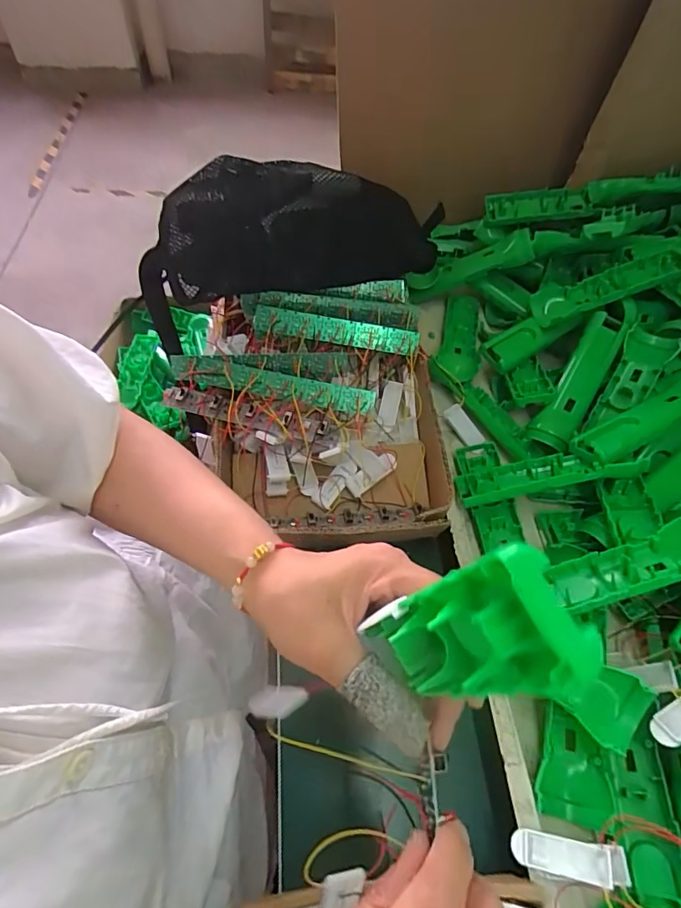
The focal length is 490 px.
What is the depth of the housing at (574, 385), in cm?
53.5
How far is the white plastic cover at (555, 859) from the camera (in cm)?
32.2
